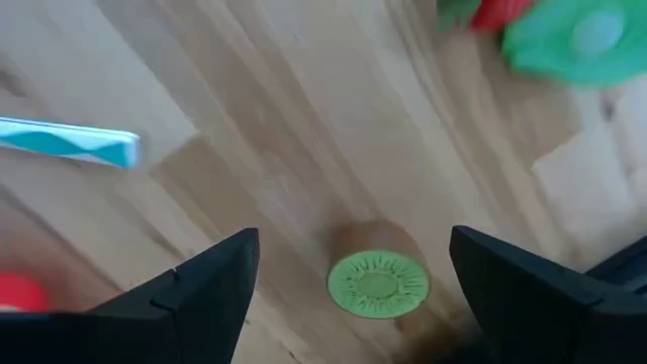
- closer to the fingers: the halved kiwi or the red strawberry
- the halved kiwi
